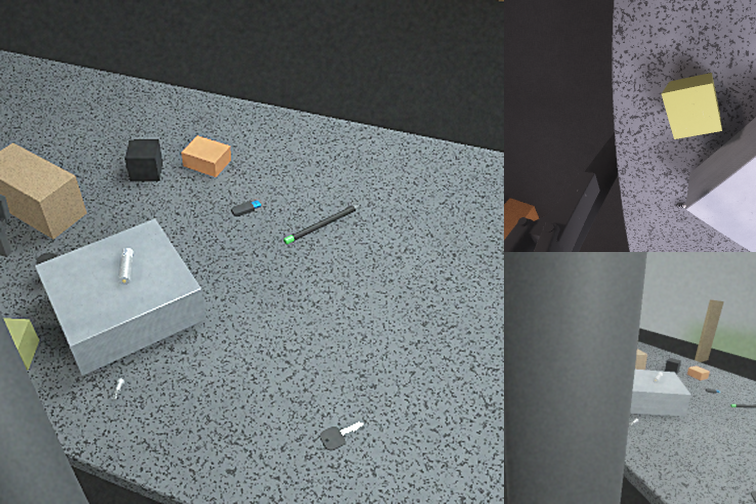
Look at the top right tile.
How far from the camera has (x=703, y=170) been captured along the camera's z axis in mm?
248

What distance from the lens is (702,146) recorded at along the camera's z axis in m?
0.258

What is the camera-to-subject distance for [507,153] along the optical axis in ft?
5.145

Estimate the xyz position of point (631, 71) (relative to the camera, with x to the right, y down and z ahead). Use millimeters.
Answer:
(0, -58, 247)

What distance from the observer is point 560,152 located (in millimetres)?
1386

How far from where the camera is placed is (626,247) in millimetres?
1620

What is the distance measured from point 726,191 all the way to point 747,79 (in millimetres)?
113

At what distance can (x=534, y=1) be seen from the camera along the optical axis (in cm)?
105.6

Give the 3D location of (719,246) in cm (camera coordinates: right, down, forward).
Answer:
(13.2, 19.3, 32.1)

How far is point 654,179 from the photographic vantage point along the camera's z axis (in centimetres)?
29.7

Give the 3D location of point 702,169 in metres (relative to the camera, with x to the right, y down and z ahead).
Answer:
(0.080, 0.049, 0.253)

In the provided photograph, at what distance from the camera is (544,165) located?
148.4 cm

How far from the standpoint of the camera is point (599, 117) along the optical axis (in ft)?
3.937
